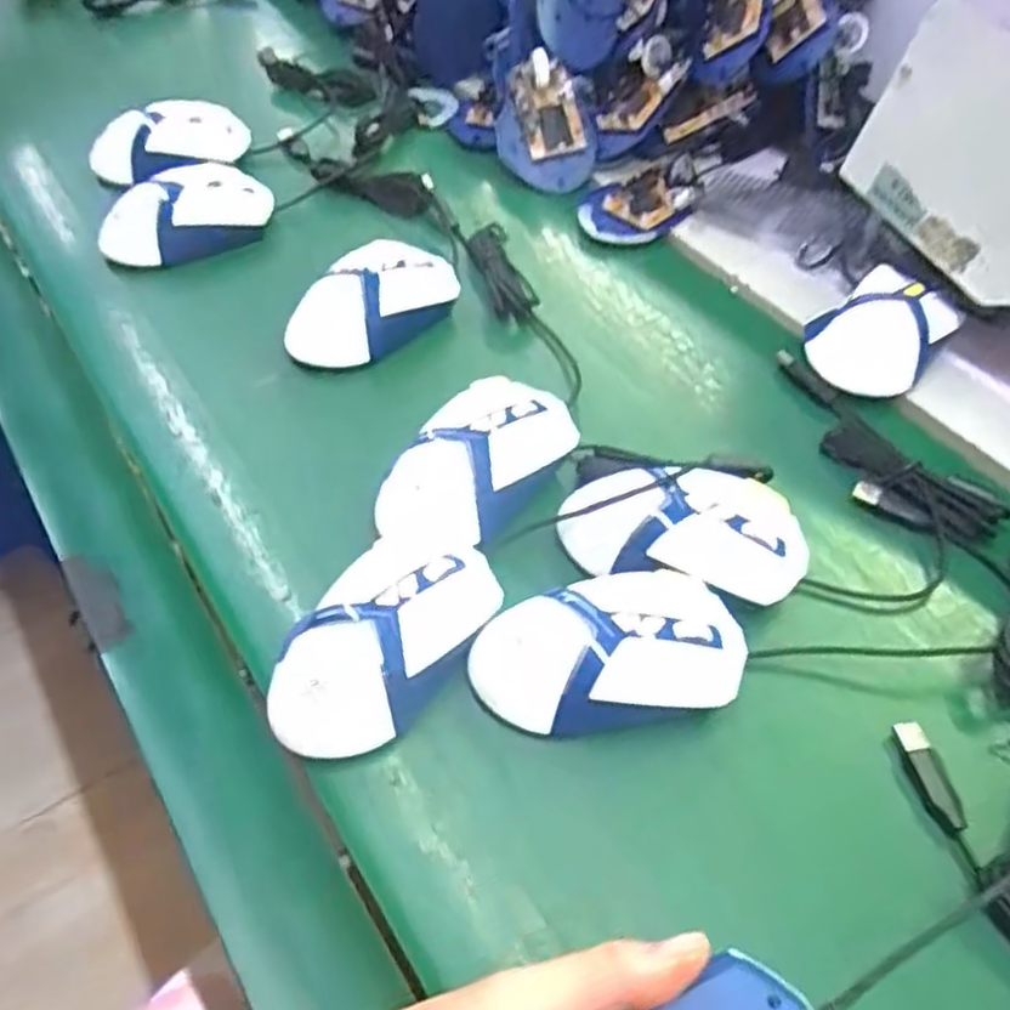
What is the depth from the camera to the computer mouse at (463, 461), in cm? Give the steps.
Edge pixels: (524, 382), (381, 538)
True size across the line of sight: about 11.4 cm
Size in the image = sqrt((524 - 381)^2 + (538 - 382)^2) = 212 px
Focal length: about 850 px
Distance = focal length * true size / size in the image = 850 * 11.4 / 212 = 45.7 cm
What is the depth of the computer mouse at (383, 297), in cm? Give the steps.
Edge pixels: (291, 359), (444, 257)
True size across the line of sight: about 12.1 cm
Size in the image = sqrt((444 - 291)^2 + (359 - 257)^2) = 184 px
Distance = focal length * true size / size in the image = 850 * 12.1 / 184 = 55.9 cm
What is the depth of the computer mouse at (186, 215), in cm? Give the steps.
Edge pixels: (97, 246), (274, 196)
True size across the line of sight: about 13.4 cm
Size in the image = sqrt((274 - 97)^2 + (246 - 196)^2) = 184 px
Distance = focal length * true size / size in the image = 850 * 13.4 / 184 = 61.9 cm
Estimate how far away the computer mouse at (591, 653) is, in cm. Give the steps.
Edge pixels: (469, 681), (741, 627)
True size across the line of sight: about 12.6 cm
Size in the image = sqrt((741 - 469)^2 + (681 - 627)^2) = 277 px
Distance = focal length * true size / size in the image = 850 * 12.6 / 277 = 38.7 cm
